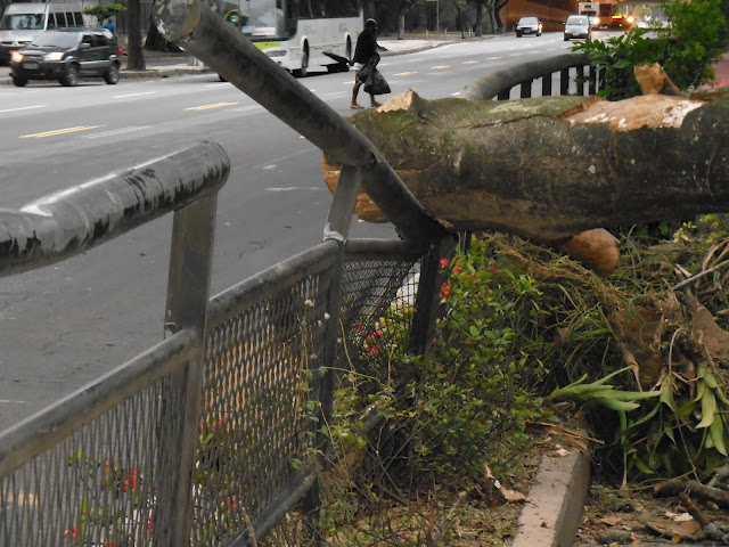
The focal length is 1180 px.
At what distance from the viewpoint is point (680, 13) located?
967cm

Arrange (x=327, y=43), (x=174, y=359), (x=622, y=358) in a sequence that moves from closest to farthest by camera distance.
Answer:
(x=174, y=359) < (x=622, y=358) < (x=327, y=43)

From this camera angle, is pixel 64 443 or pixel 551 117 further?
pixel 551 117

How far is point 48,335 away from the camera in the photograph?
7.32 m

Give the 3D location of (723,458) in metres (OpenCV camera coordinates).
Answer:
(1.39, 0.72, 4.56)

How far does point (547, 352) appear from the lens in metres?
4.89

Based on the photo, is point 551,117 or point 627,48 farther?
point 627,48

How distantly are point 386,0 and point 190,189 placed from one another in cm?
7670

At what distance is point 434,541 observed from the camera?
10.5ft

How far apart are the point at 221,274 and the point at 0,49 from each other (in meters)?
31.2

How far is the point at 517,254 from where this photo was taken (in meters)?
4.89

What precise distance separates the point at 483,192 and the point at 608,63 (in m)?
5.13

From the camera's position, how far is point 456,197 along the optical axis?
4.18m

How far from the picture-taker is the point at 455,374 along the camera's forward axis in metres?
3.79

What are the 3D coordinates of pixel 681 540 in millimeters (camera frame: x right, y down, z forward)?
(1132, 953, 4207)

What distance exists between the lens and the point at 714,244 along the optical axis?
5.04 meters

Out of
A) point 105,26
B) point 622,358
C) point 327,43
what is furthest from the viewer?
point 105,26

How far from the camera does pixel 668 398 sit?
441 centimetres

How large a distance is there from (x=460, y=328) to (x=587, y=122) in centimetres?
82

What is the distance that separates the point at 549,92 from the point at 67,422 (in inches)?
291

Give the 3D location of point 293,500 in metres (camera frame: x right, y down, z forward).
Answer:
(-0.17, 0.55, 2.86)

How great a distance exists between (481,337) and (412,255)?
1.22ft

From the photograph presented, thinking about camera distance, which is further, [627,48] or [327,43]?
[327,43]
